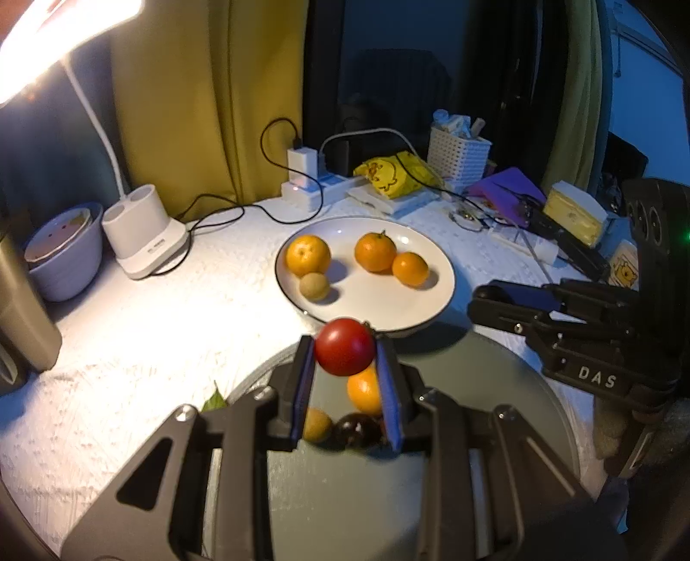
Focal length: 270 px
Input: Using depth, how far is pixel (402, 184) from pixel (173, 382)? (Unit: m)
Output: It's about 0.37 meters.
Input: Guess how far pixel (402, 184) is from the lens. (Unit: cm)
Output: Maybe 37 centimeters.
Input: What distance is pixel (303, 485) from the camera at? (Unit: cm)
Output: 13 centimeters or so.
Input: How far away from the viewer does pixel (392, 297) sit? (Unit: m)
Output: That's 0.25 meters.
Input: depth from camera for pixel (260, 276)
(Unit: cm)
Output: About 28 centimeters.
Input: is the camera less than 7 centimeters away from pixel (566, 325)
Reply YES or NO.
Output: NO
